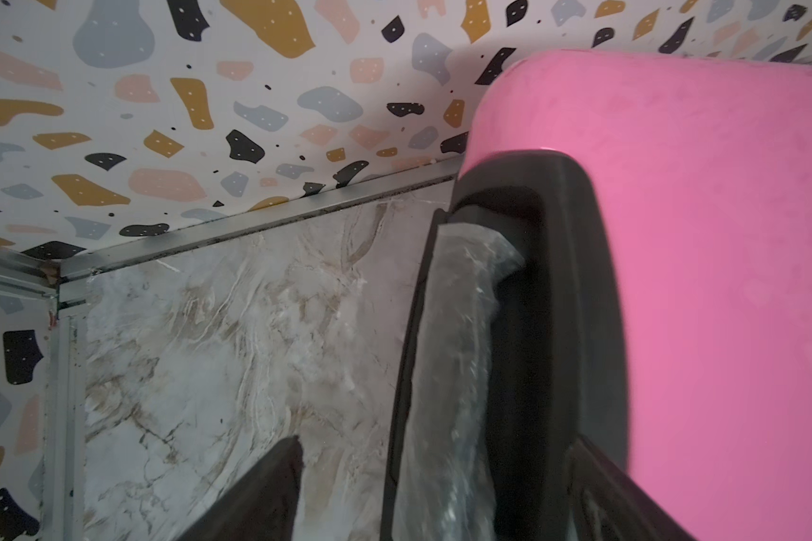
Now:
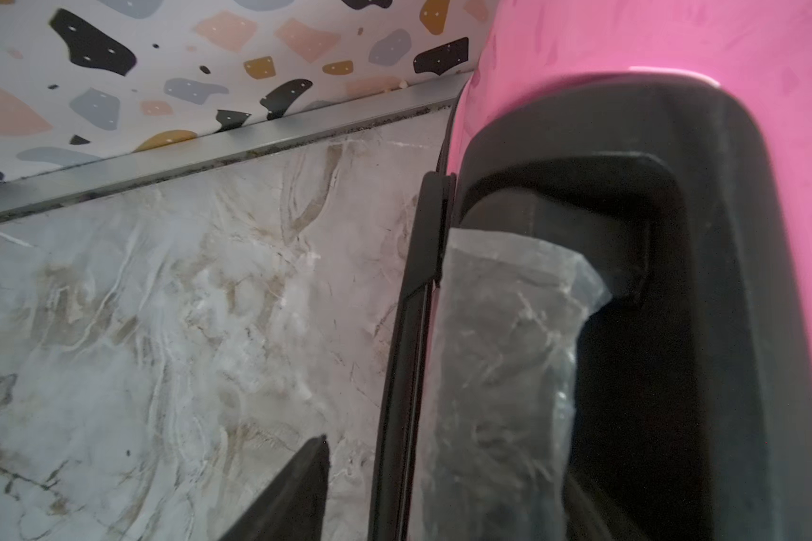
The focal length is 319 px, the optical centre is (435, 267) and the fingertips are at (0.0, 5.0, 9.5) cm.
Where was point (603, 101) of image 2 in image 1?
[512, 166]
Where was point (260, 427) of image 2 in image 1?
[315, 409]
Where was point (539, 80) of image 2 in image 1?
[491, 152]
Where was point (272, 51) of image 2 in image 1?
[345, 145]
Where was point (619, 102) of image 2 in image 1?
[519, 166]
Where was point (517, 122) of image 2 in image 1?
[475, 172]
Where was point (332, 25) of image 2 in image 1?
[384, 127]
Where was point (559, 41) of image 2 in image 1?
[502, 134]
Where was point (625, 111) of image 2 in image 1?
[522, 170]
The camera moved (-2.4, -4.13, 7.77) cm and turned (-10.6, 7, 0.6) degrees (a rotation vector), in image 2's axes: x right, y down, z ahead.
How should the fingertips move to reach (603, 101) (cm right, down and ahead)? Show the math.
In image 1: (512, 166)
Lens distortion: small
Without the rotation = (512, 166) rotated by (10.6, -7, -0.6) degrees = (475, 99)
Disparity in x = 475 − 603 = -128 px
Pixels from centre = 475 − 435 = 40 px
Depth = (focal length × move right − pixels from centre × move ahead) ÷ disparity = (319 × (-2.4) − 40 × 7.77) ÷ (-128) = (-765.6 − 310.8) ÷ (-128) = -1076.4 ÷ (-128) = 8.4 cm
Right of the camera ≈ 4.5 cm
Down from the camera ≈ -4.1 cm
Offset = (right, down, depth) − fingertips = (4.5, -4.1, 8.4) − (0.0, 5.0, 9.5) = (4.5, -9.1, -1.1) cm
Would closing now pinch that exact spot? no
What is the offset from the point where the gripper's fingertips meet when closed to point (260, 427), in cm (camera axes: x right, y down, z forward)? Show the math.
In image 1: (315, 409)
Lens distortion: small
Without the rotation = (315, 409) rotated by (10.6, -7, -0.6) degrees = (279, 350)
Disparity in y = 350 − 427 = -77 px
Pixels from centre = 350 − 267 = 83 px
Depth = (focal length × move down − pixels from centre × move ahead) ÷ disparity = (319 × (-4.13) − 83 × 7.77) ÷ (-77) = (-1317.47 − 644.91) ÷ (-77) = -1962.38 ÷ (-77) = 25.5 cm
Right of the camera ≈ -13.9 cm
Down from the camera ≈ 11.9 cm
Offset = (right, down, depth) − fingertips = (-13.9, 11.9, 25.5) − (0.0, 5.0, 9.5) = (-13.9, 6.9, 16.0) cm
Would closing now pinch that exact spot? no
